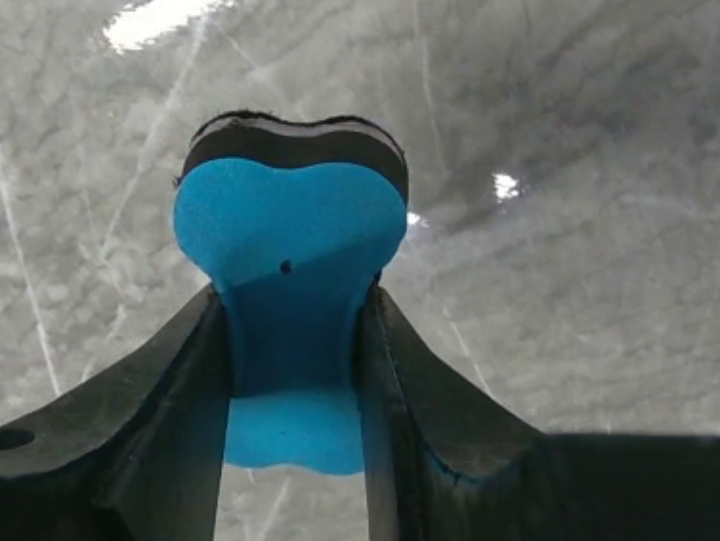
- depth at pixel (x=169, y=161): 21.5cm.
- depth at pixel (x=163, y=385): 9.3cm.
- depth at pixel (x=692, y=6): 15.5cm.
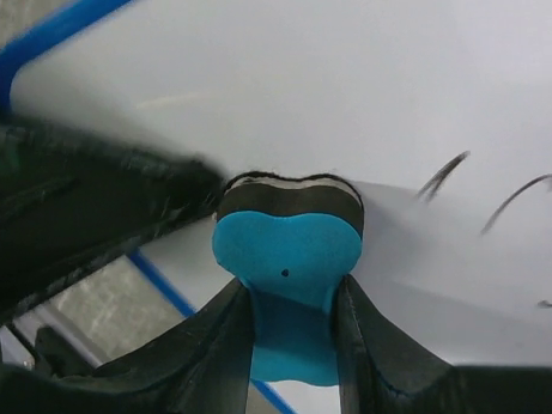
- depth at pixel (x=249, y=275): 12.5cm.
- depth at pixel (x=532, y=291): 14.2cm.
- depth at pixel (x=527, y=284): 14.1cm.
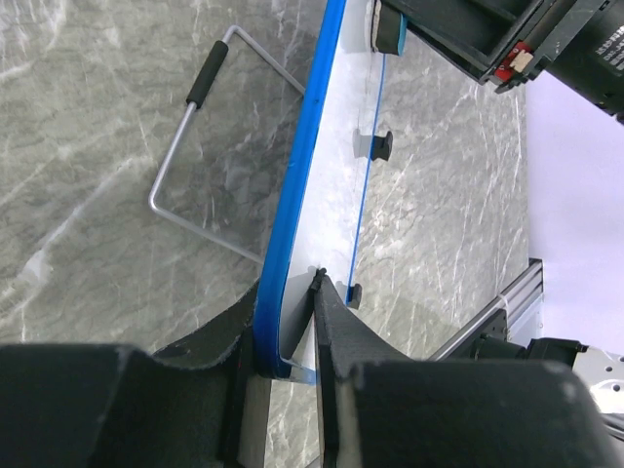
- depth at pixel (x=308, y=374): 13.1cm.
- depth at pixel (x=471, y=152): 52.5cm.
- depth at pixel (x=200, y=200): 27.2cm.
